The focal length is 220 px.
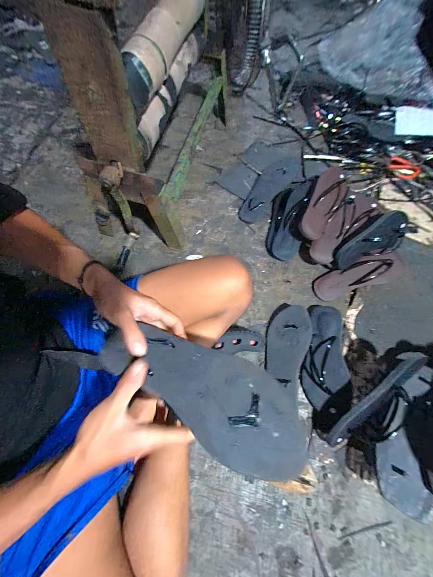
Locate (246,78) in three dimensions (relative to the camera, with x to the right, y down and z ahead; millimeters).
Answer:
(116, -820, 868)

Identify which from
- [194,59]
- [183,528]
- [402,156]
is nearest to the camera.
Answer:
[183,528]

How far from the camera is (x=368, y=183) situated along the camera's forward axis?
0.79 m

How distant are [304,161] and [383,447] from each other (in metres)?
0.85

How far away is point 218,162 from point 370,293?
66.8cm

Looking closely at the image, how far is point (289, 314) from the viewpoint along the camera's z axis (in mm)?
556

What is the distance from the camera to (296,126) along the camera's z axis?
2.846 ft

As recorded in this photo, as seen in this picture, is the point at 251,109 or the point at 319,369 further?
the point at 251,109

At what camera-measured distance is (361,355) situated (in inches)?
21.95

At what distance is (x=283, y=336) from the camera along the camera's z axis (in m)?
0.54

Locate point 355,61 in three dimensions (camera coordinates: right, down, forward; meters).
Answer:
(0.557, -0.910, 0.893)

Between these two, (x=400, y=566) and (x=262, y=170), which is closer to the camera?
(x=400, y=566)

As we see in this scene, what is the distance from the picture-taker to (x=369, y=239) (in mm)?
584

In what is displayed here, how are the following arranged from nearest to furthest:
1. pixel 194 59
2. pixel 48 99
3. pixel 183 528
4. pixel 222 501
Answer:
pixel 183 528, pixel 222 501, pixel 194 59, pixel 48 99

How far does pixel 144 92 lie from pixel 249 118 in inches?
24.54

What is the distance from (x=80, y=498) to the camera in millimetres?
331

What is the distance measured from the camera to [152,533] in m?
0.32

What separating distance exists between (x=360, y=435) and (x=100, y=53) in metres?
0.78

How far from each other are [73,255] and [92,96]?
25.6 cm

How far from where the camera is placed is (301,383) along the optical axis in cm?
52.9

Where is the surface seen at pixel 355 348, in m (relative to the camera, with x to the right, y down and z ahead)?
(0.350, 0.150, 0.562)

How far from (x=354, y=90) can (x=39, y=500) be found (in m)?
1.48
